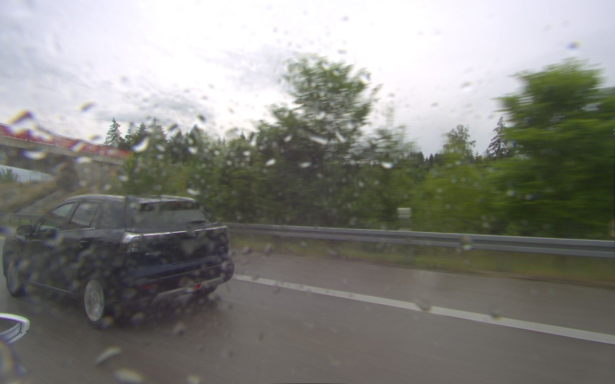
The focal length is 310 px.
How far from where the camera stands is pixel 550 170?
879 centimetres

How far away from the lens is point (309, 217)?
518 inches

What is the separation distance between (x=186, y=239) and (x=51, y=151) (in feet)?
122

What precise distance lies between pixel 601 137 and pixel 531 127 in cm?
154

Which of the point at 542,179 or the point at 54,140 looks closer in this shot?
the point at 542,179

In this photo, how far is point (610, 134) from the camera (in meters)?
8.14

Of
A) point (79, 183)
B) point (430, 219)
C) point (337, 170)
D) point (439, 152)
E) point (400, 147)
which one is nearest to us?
point (439, 152)

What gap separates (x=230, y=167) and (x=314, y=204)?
6.10 m

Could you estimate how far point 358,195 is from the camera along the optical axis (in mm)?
11675

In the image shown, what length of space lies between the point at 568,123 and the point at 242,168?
39.0ft

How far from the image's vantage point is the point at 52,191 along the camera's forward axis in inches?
1461

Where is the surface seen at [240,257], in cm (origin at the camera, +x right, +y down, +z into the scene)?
(-68, 58, 319)

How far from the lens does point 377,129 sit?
459 inches

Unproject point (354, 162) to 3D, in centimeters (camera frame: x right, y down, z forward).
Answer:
(173, -127, 1172)

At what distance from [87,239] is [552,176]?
1118 cm

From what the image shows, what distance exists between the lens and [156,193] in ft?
64.5

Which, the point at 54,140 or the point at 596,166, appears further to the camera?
the point at 54,140

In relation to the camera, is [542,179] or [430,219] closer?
[542,179]

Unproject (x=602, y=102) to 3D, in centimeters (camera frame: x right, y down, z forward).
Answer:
(724, -226, 772)

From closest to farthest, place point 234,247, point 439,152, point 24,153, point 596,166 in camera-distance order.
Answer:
point 234,247
point 596,166
point 439,152
point 24,153

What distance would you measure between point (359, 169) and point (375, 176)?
2.52ft

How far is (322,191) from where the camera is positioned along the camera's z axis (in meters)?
12.2

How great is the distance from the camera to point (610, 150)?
294 inches
